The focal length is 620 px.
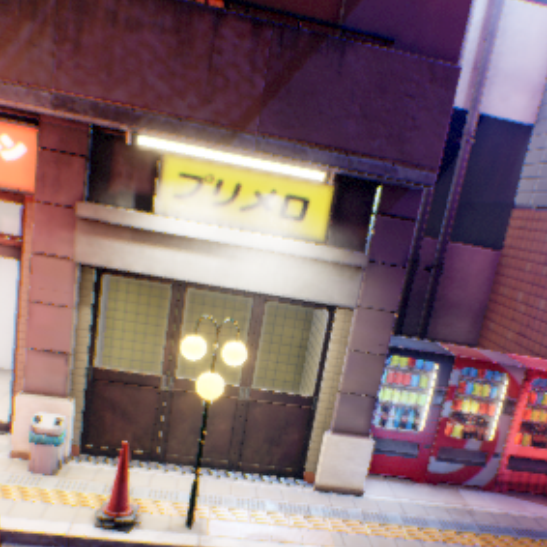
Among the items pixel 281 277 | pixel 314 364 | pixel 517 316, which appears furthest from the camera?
pixel 517 316

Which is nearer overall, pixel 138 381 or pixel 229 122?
pixel 229 122

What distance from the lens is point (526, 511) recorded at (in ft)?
28.2

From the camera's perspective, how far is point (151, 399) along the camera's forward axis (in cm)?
815

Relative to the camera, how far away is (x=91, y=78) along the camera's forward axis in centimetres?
662

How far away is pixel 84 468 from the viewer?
309 inches

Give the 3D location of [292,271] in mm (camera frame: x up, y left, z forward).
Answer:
(-39, -260, 7862)

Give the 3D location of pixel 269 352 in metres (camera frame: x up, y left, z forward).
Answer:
(-1.51, 0.05, 11.15)

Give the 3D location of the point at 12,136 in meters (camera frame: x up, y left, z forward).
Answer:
(1.46, 2.93, 7.61)

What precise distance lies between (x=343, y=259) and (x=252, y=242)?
114 cm

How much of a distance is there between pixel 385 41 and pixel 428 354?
414cm

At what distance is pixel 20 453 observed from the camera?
25.8 ft

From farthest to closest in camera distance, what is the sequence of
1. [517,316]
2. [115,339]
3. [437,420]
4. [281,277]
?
[517,316] > [115,339] > [437,420] > [281,277]

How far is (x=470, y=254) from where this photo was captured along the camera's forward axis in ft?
43.0

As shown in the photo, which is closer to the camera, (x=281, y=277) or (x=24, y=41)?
(x=24, y=41)

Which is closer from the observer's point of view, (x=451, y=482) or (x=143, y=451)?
(x=143, y=451)

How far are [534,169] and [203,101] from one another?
8.19m

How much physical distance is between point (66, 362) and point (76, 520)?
206cm

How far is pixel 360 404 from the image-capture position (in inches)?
321

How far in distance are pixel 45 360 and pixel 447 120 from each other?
550cm

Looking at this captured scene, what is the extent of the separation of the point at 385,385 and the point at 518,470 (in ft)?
8.12

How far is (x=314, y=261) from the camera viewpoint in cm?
787

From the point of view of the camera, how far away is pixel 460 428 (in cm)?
897
